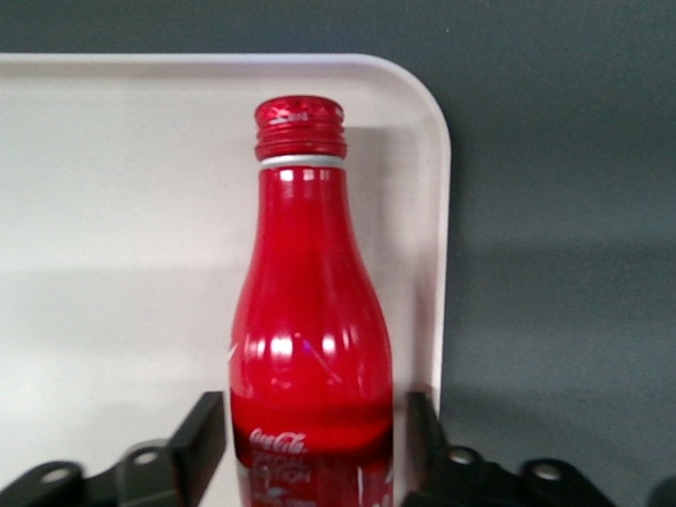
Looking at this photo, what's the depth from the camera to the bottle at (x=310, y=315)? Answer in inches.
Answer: Looks like 5.0 inches.
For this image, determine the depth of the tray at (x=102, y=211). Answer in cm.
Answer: Somewhere near 17.4 centimetres.
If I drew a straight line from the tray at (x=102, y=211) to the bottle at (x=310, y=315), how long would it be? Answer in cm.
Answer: roughly 10.3 centimetres
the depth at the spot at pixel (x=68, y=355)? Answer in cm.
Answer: Estimated at 17.7 centimetres.
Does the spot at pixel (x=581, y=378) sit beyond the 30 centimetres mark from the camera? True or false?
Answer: False
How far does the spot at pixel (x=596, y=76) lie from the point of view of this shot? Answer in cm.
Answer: It's 16.3 centimetres away.
